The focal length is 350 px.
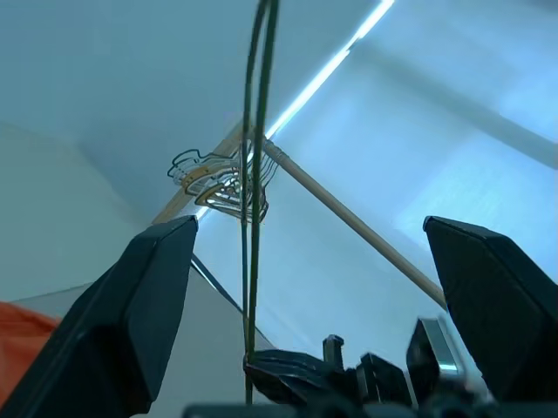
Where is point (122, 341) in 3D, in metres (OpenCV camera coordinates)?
(-0.028, 0.024, 0.061)

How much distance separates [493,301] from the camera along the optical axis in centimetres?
7.3

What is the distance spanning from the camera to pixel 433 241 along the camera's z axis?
0.340ft

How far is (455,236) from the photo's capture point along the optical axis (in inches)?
3.58

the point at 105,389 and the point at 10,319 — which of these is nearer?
the point at 105,389

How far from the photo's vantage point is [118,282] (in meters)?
0.066

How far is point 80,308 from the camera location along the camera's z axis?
6.2 cm

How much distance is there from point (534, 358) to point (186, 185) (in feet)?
2.417

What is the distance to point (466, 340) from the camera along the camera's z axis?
8.4 centimetres

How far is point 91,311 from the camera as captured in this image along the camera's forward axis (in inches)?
2.42

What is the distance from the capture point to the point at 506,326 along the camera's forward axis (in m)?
0.069

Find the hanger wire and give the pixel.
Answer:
[255, 175]

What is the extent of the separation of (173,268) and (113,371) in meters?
0.027

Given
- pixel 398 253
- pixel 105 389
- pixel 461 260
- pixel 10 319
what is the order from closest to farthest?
1. pixel 105 389
2. pixel 461 260
3. pixel 10 319
4. pixel 398 253

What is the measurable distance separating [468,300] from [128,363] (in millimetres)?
77

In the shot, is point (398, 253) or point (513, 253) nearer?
point (513, 253)

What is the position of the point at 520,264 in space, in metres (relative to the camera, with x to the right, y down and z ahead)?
(0.050, 0.012, 0.071)

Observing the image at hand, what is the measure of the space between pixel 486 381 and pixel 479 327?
12mm
